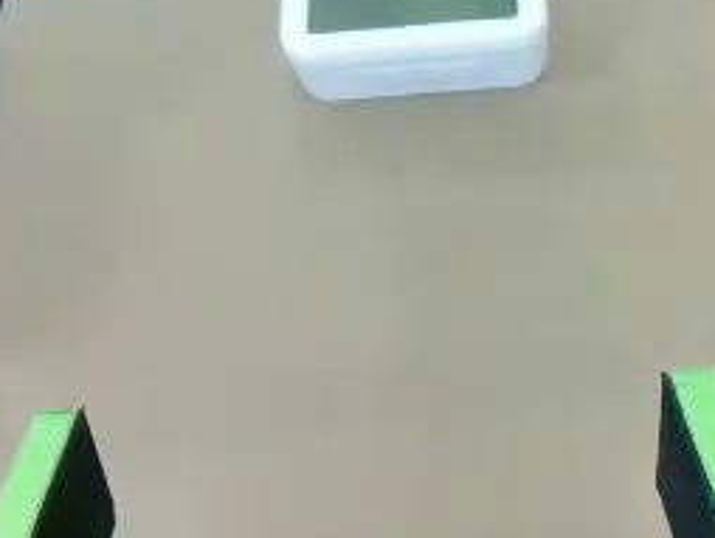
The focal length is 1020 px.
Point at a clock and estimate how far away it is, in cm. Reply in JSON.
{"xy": [415, 18], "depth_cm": 51.5}
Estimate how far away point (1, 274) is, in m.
0.541
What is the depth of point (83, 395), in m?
0.503
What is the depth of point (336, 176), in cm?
53.5
